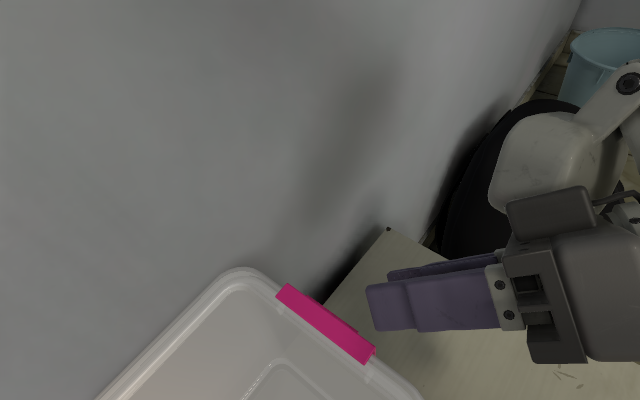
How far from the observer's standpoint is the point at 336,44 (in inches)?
10.70

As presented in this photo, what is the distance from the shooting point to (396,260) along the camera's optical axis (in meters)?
0.47

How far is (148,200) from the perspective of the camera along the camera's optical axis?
0.20 m

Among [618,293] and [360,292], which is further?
[360,292]

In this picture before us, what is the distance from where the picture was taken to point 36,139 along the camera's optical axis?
143 mm

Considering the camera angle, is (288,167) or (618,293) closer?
(618,293)

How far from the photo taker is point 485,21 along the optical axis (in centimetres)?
53.9

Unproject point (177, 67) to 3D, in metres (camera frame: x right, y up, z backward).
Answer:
(-0.074, 0.069, -0.177)

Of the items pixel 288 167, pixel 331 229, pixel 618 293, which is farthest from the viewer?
pixel 331 229

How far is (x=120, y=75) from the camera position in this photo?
0.16 metres

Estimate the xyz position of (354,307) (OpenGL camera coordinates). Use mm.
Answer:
(44, -138, -435)

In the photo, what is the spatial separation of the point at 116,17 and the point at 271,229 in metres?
0.20

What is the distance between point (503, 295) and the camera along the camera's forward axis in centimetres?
16.9

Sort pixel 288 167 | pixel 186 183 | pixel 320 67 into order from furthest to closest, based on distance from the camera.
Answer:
pixel 288 167 > pixel 320 67 > pixel 186 183

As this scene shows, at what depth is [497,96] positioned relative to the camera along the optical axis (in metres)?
0.87

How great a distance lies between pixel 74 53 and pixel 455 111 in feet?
2.00

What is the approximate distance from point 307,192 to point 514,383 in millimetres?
301

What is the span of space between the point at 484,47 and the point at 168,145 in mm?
599

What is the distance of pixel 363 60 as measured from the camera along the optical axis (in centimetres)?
31.2

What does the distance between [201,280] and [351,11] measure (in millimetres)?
243

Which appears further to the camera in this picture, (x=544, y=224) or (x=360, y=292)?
(x=360, y=292)

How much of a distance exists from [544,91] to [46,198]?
1650mm

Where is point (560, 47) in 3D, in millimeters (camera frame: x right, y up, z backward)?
(1005, 637, -1418)
